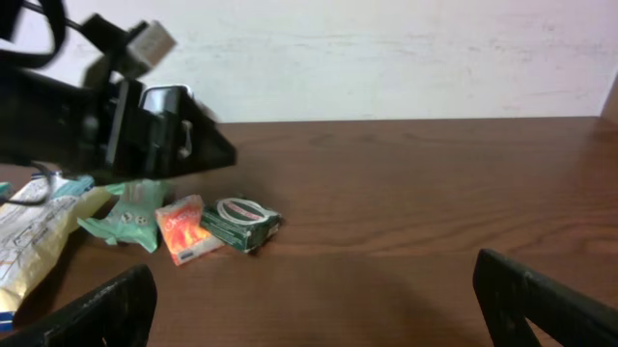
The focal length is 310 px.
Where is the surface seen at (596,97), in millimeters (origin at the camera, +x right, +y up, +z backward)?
(547, 141, -586)

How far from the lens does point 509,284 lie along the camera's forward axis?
75 millimetres

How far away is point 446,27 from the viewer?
0.53 metres

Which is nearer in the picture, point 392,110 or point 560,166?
point 560,166

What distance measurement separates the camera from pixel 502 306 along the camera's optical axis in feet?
0.26

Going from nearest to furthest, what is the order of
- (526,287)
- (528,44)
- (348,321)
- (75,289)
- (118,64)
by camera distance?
(526,287) < (118,64) < (348,321) < (75,289) < (528,44)

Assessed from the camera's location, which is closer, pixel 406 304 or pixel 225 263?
pixel 406 304

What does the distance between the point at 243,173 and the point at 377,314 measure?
276mm

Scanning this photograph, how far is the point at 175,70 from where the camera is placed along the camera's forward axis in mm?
575

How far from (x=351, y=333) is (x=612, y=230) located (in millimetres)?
320

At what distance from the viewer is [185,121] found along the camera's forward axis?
0.23 m

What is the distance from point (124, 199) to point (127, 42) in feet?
0.61

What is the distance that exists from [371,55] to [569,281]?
0.43 metres

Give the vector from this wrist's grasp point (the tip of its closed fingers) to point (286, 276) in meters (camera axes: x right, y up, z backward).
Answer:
(-0.019, -0.065, -0.206)

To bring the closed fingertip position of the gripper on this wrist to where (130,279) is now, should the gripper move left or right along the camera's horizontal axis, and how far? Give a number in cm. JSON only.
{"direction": "left", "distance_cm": 4.5}

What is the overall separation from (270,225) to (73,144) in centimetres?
18.9

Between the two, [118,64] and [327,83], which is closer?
[118,64]

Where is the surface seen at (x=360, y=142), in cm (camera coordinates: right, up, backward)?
(9.3, 5.1, -53.5)

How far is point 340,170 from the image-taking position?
46.0 centimetres

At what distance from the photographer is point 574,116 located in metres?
0.61

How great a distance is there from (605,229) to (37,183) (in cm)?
67.2

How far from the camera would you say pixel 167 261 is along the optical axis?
32.0 cm

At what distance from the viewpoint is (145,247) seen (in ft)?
1.08

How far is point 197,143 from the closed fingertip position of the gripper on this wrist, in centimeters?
17.9

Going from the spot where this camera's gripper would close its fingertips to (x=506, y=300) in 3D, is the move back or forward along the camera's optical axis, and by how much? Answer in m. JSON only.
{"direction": "back", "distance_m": 0.019}

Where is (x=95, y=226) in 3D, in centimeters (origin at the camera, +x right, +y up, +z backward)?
(-21.6, -5.6, -31.8)

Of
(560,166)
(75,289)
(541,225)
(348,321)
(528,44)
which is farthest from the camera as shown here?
(528,44)
